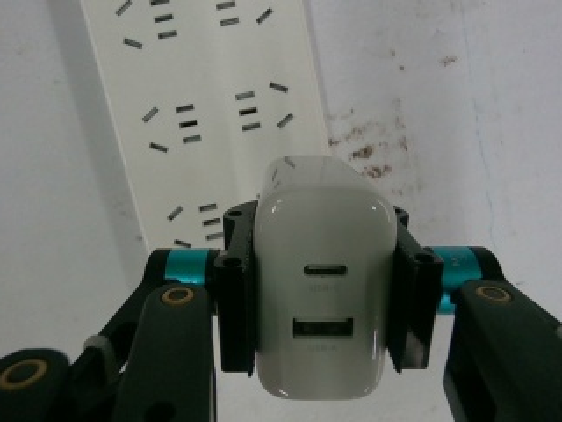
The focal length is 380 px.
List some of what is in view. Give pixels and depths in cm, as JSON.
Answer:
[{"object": "white USB charger", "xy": [324, 282], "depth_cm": 8.3}]

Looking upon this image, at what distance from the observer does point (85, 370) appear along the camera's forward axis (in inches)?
2.37

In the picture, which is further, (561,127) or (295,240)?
(561,127)

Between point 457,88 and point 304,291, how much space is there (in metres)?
0.155

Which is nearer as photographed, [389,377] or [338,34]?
[338,34]

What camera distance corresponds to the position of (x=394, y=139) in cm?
19.1

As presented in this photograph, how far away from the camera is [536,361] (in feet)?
0.181

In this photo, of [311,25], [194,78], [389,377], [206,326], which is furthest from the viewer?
[389,377]

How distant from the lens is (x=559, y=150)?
197mm

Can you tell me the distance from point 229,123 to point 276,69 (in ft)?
0.096

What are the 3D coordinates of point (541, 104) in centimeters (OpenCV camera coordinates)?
(13.1, -5.3, 19.3)

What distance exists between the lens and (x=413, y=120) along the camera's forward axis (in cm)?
19.0

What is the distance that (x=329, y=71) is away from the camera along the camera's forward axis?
0.603ft

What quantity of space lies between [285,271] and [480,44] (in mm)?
170

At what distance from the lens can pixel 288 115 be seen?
158 millimetres

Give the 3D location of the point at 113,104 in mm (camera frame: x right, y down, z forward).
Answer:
(-68, -43, 153)

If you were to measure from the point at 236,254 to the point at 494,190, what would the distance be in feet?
0.553

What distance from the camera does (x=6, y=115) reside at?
6.98 inches
